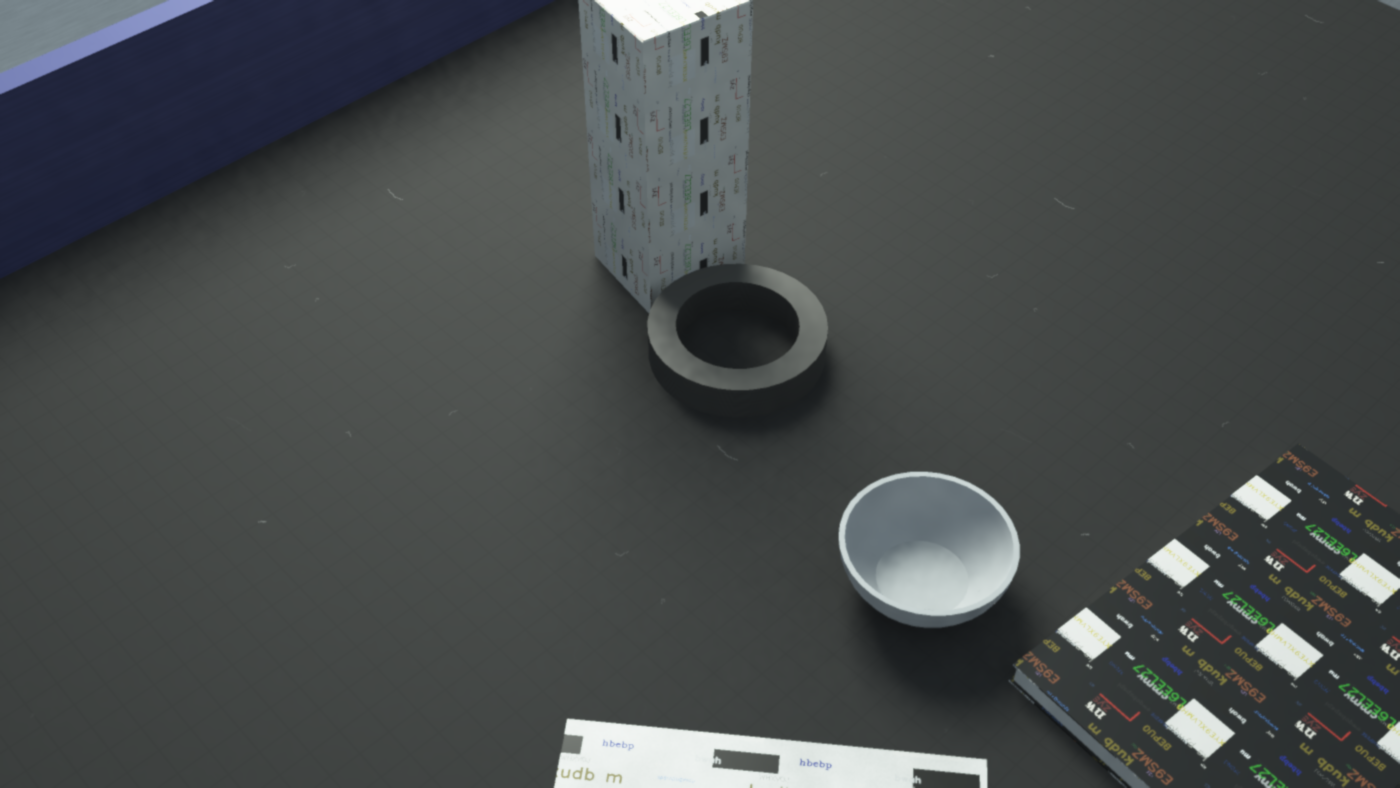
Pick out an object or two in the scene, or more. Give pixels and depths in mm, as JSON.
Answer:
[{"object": "box", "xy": [667, 135], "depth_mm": 868}]

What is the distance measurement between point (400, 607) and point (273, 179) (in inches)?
15.19

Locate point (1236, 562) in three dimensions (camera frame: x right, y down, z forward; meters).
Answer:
(0.288, 0.091, 0.811)

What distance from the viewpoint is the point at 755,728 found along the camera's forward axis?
2.492 feet

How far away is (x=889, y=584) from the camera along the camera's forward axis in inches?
32.09

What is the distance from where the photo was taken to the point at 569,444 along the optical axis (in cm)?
88.8

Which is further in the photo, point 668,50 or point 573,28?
point 573,28

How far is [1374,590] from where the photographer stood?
799mm

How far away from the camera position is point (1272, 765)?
0.729 meters

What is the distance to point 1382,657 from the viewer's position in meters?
0.771

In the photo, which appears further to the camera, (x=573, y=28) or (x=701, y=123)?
(x=573, y=28)

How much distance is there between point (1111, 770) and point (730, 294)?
375 millimetres

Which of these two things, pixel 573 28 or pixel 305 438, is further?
pixel 573 28

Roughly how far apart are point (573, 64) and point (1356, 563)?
2.157 ft

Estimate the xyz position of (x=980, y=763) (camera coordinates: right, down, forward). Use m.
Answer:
(0.139, 0.183, 0.746)

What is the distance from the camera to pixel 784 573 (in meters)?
0.825

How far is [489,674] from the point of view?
30.74 inches

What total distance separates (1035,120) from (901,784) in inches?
21.81
